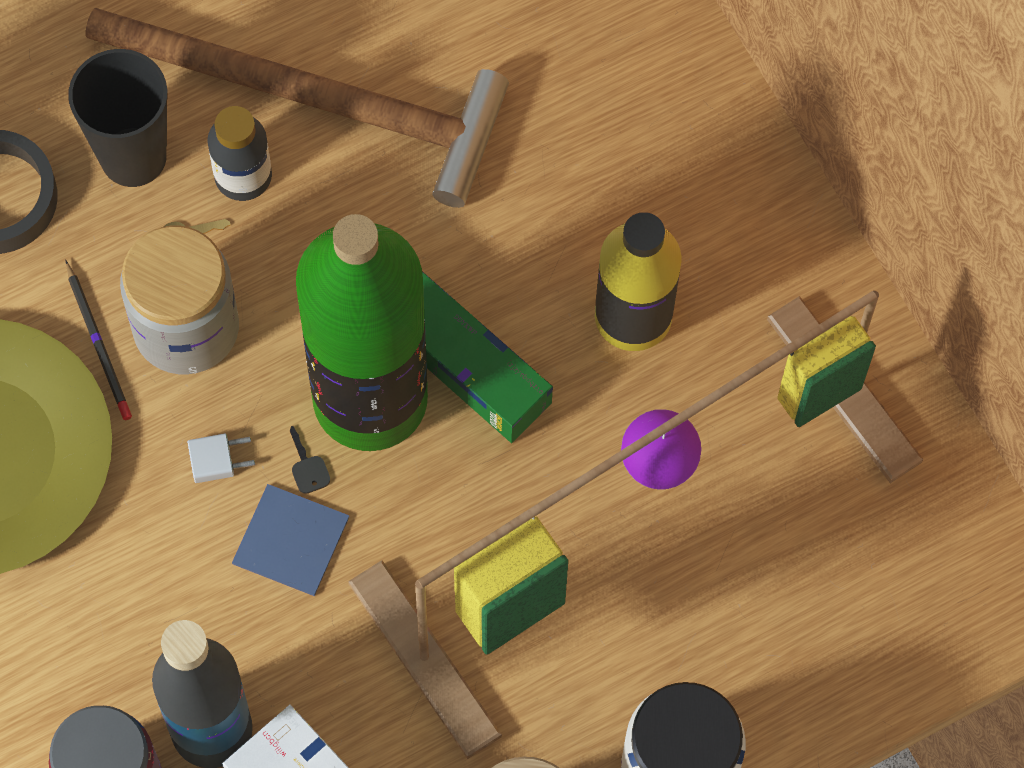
From this vantage point, how far off is the sponge at (511, 585) in m? Number only.
2.12
How far away from the viewer does the pencil at (98, 344) sit in m? Number only.
2.36
In this picture, how far from the camera is the point at (341, 666) in m? Number only.
2.28
Is the tile at (290, 540) more distant from the camera than 3 m?
no
Next, the distance between the pencil at (98, 344) and the tile at (290, 540). Answer in m. Number only.
0.22
Find the distance between the point at (380, 126) and the camera. Answer in m. Number only.
2.42
how far apart the point at (97, 526) and the ball at (662, 453)
Answer in m. Number only.
0.45
How far back from the lens is the point at (471, 138) in m? Number only.
2.40
